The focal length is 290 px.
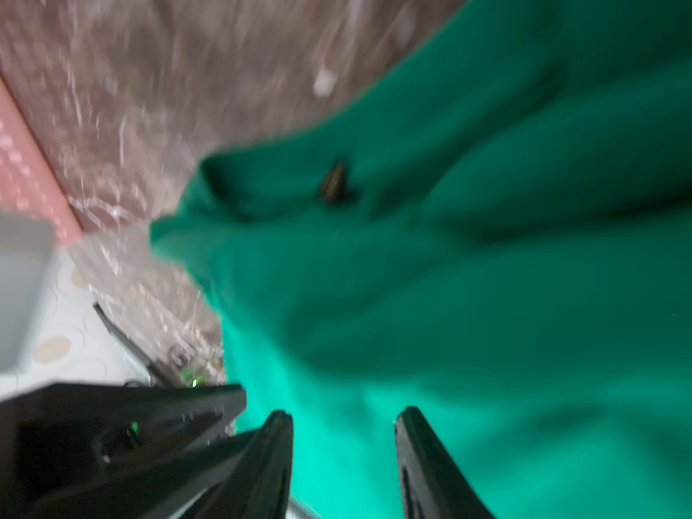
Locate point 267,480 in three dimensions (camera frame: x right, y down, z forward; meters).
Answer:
(-0.020, 0.051, 0.073)

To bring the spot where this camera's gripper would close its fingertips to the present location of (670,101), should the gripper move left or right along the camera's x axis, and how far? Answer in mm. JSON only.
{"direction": "right", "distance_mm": 62}

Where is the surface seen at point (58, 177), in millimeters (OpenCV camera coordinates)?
(-328, -87, 327)

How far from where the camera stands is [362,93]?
91 mm

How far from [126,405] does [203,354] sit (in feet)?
0.75

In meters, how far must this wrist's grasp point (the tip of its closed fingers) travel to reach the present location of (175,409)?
0.08

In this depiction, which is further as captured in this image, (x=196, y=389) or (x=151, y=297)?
(x=151, y=297)

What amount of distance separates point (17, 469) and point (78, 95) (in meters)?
0.23

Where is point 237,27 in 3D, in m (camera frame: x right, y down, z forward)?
(-0.040, -0.079, 0.106)

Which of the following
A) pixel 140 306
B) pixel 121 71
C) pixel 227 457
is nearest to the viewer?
pixel 227 457

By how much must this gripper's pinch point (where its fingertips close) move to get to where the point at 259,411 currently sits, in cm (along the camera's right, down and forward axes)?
(-5.4, 3.9, 8.8)

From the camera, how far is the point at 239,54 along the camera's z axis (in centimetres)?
11.1

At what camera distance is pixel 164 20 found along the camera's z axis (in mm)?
125

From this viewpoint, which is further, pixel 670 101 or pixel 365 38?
pixel 365 38

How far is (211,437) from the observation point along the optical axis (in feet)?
0.48

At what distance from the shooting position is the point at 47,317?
0.56m

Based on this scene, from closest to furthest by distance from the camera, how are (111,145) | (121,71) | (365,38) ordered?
(365,38) → (121,71) → (111,145)

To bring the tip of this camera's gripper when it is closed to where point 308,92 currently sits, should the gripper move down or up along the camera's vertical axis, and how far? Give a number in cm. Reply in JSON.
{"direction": "up", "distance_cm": 10.5}

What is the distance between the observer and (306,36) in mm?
93

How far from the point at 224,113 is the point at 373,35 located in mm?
80

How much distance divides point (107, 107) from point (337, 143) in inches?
7.42

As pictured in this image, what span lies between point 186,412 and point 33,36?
0.890 ft

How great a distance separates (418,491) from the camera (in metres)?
0.07

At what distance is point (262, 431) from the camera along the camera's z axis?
81 mm

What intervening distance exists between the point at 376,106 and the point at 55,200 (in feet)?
1.40

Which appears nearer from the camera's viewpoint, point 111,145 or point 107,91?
point 107,91

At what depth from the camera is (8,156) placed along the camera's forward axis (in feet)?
0.95
